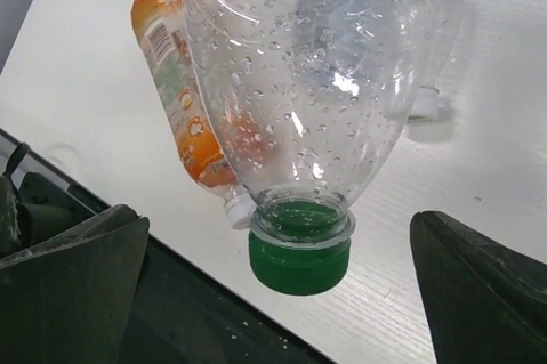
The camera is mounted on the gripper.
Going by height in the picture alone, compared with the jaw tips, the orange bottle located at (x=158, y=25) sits higher.
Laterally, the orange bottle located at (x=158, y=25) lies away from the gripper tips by 10.1 centimetres left.
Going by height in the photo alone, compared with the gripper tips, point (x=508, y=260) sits lower.
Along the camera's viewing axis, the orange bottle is 40.1 centimetres out.
